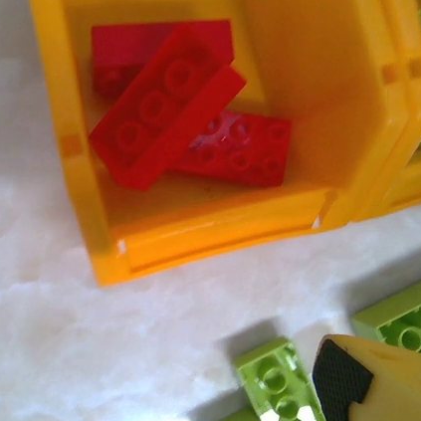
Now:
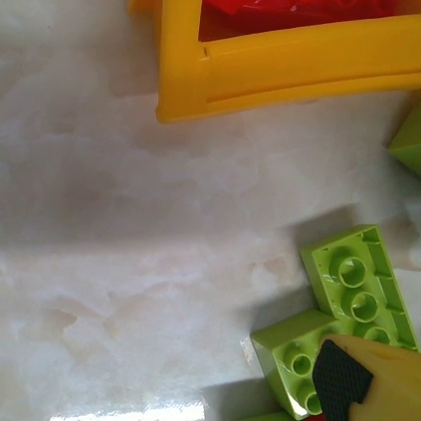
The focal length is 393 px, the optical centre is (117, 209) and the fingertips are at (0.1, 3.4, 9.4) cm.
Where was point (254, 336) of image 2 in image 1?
out of view
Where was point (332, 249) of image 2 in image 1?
[257, 362]
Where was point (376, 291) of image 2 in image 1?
[297, 394]
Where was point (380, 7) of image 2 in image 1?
[270, 171]
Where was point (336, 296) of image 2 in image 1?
[264, 399]
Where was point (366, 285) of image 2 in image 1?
[288, 390]
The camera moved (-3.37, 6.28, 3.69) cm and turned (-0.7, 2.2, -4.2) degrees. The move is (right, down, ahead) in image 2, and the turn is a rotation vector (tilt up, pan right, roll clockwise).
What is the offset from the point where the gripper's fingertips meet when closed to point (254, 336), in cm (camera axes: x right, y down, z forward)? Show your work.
Same point in image 1: out of view, so can't triangulate
Depth by eye ~ 17.0 cm
Right of the camera = (x - centre x) * depth / focal length = (254 - 117) * 17.0 / 393 = 5.9 cm
Down from the camera = (y - centre y) * depth / focal length = (336 - 209) * 17.0 / 393 = 5.5 cm
Offset = (right, down, depth) - fingertips = (5.9, 5.5, 17.0) - (0.1, 3.4, 9.4) = (5.8, 2.1, 7.6) cm
Is that point where the fingertips would close? no
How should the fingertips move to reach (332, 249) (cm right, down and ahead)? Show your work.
Same point in image 1: (257, 362)
Lens distortion: small
Without the rotation = (257, 362) rotated by (0.7, -2.2, 4.2) degrees = (228, 364)
Shift in y = 364 - 249 = 115 px
Pixels from centre = 364 - 209 = 155 px
Depth = (focal length * move down - pixels from centre * move ahead) / shift = (393 * 6.28 - 155 * 3.69) / 115 = (2468.04 - 571.95) / 115 = 1896.09 / 115 = 16.5 cm
Right of the camera = (x - centre x) * depth / focal length = (332 - 117) * 16.5 / 393 = 9.0 cm
Down from the camera = (y - centre y) * depth / focal length = (249 - 209) * 16.5 / 393 = 1.7 cm
Offset = (right, down, depth) - fingertips = (9.0, 1.7, 16.5) - (0.1, 3.4, 9.4) = (8.9, -1.7, 7.1) cm
Is that point where the fingertips would close? no
